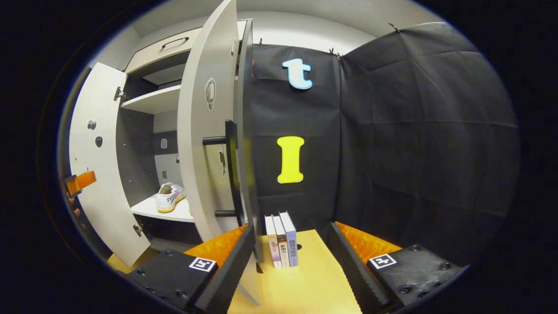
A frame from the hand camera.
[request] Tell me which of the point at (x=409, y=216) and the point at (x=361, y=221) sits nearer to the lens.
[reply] point at (x=409, y=216)
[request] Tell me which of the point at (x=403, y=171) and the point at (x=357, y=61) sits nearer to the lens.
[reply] point at (x=403, y=171)
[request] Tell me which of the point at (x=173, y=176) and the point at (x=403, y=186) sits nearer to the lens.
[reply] point at (x=403, y=186)
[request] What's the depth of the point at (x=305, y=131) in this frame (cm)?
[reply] 96.3
